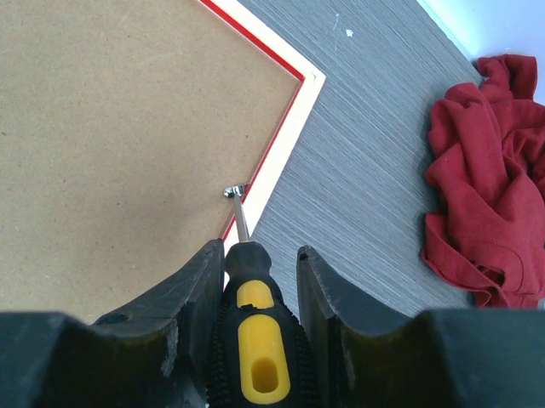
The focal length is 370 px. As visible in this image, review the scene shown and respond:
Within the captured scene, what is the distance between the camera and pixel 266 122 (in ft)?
0.940

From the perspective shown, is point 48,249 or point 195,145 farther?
point 195,145

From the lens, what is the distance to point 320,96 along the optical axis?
0.324m

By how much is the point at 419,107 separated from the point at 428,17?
11.2 cm

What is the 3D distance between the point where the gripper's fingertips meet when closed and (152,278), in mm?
115

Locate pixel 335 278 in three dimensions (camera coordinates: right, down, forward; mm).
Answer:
(18, 21, 105)

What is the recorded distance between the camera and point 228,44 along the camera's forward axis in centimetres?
27.9

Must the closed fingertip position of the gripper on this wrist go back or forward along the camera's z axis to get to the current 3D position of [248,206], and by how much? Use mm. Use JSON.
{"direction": "forward", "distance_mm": 117}

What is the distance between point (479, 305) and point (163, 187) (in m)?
0.326

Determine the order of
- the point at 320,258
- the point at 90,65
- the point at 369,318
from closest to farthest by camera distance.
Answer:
the point at 369,318 → the point at 320,258 → the point at 90,65

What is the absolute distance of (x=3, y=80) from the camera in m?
0.208

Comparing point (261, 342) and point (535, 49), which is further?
point (535, 49)

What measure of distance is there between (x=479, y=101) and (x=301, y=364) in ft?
1.143

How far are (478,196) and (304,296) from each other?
273 millimetres

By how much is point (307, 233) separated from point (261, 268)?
17.5cm

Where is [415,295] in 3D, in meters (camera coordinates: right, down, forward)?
(0.136, 0.087, 0.350)

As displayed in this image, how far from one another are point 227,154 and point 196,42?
8.5 cm

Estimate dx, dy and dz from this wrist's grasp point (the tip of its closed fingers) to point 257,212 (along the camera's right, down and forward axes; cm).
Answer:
(-0.6, -1.3, 12.0)

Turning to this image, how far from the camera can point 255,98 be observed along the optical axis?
284 millimetres

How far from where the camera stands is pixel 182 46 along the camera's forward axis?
0.261 meters

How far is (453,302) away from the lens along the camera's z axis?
373 mm

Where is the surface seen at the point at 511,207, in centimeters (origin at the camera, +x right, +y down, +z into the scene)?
(21.3, 0.3, 32.9)

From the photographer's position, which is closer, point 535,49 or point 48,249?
point 48,249

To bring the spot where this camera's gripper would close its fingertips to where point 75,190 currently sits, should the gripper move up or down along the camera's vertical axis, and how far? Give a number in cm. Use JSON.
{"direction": "up", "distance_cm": 2.8}

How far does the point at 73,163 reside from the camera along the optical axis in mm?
220

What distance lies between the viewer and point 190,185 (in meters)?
0.252

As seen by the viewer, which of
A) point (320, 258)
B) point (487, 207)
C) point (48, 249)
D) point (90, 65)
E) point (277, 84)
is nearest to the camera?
point (320, 258)
